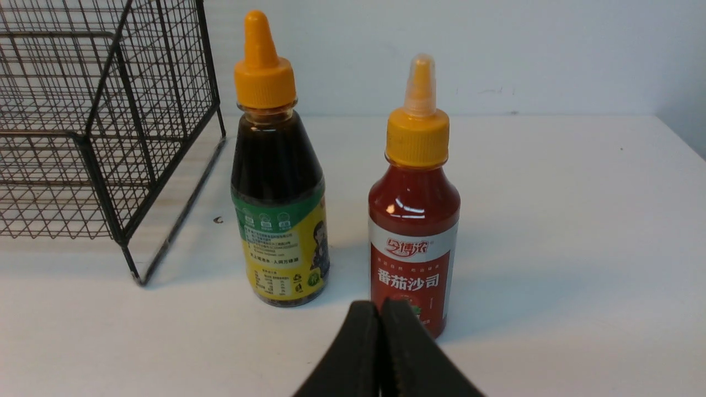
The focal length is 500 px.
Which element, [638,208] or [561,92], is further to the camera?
[561,92]

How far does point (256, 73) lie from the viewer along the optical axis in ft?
0.847

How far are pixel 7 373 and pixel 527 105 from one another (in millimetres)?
552

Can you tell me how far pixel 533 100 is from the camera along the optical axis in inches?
23.41

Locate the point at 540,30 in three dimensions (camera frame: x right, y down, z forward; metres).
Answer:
(0.191, -0.192, 0.544)

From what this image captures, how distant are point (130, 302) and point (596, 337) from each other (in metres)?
0.310

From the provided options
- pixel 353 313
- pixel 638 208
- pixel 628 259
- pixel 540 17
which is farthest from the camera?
pixel 540 17

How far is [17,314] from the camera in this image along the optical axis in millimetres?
337

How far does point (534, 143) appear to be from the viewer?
545 mm

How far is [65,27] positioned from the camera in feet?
1.764

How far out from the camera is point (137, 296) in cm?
35.2

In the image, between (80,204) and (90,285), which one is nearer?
(90,285)

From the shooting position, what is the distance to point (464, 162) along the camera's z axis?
511 millimetres

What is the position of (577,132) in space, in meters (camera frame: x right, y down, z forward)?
(0.242, -0.086, 0.569)

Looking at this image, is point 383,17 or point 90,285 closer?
point 90,285

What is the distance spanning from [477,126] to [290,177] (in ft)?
1.164

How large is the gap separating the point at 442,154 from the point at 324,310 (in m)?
0.149

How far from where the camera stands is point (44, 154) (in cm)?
52.2

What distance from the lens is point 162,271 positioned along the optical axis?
14.75 inches

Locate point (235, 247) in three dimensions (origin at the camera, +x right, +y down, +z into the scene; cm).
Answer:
(-10.2, 3.2, 39.7)

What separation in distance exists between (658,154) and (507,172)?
0.551 feet

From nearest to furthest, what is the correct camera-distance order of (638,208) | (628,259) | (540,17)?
(628,259) < (638,208) < (540,17)

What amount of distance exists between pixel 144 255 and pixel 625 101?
0.545 metres
